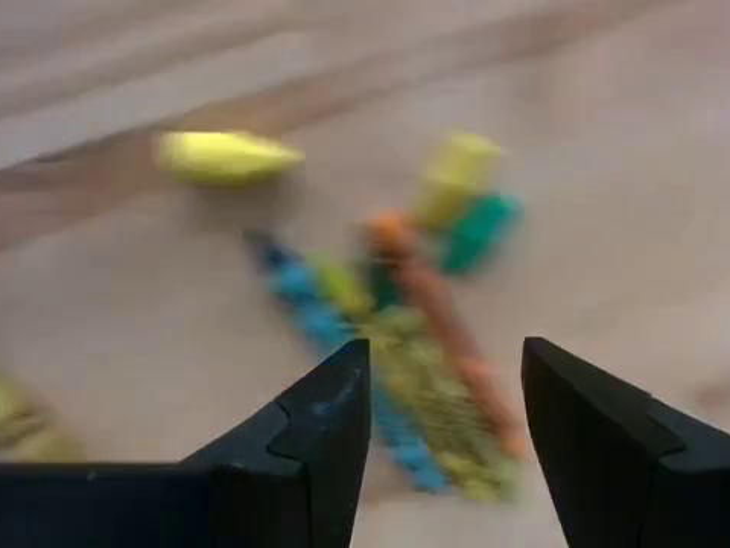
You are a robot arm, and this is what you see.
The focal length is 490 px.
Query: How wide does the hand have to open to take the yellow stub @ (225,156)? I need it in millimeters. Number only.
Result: 12
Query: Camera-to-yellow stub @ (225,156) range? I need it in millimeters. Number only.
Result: 108
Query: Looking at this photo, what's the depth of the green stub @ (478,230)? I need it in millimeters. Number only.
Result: 130
